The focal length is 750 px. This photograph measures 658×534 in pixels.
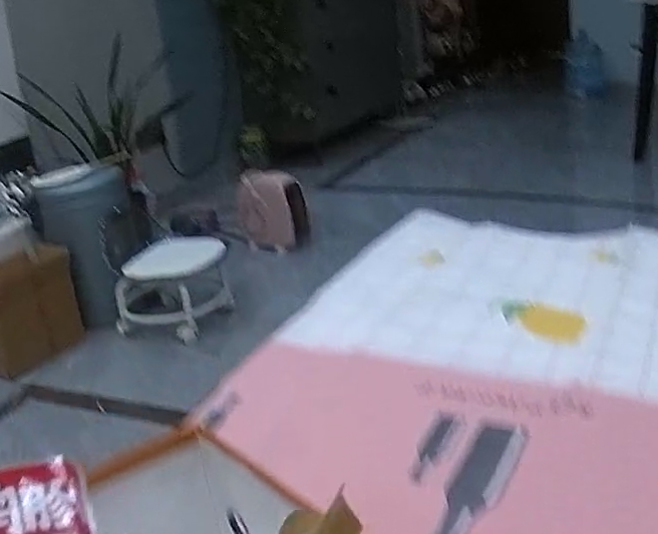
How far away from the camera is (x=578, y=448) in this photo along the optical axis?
1.940 ft

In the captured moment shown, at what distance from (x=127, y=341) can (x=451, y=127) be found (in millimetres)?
2574

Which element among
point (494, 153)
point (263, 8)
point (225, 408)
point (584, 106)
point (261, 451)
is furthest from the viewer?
point (584, 106)

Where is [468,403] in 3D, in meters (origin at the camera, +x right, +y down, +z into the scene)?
(0.129, 0.122, 0.675)

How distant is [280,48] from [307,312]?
243.3 centimetres

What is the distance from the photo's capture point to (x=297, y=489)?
58.0cm

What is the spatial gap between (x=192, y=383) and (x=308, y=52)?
78.97 inches

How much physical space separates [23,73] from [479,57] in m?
4.07

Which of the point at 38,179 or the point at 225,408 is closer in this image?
the point at 225,408

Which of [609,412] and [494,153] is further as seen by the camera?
[494,153]

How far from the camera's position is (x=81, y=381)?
166.0cm

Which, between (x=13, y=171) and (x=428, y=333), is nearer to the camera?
(x=428, y=333)

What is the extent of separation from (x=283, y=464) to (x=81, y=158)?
1.90 metres

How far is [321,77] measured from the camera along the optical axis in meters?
3.34

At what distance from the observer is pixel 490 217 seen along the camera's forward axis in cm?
251.6

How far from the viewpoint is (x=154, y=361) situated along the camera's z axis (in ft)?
5.61

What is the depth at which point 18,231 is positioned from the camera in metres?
1.87

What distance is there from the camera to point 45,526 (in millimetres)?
186

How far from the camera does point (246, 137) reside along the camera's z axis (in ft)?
10.69

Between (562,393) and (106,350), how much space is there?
1.36 m

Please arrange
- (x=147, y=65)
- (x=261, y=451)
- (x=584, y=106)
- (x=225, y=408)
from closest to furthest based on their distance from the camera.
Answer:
(x=261, y=451)
(x=225, y=408)
(x=147, y=65)
(x=584, y=106)

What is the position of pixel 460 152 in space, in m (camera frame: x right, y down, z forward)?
(0.600, -0.537, 3.409)

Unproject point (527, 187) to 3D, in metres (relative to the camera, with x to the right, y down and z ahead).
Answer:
(0.764, -0.326, 2.861)
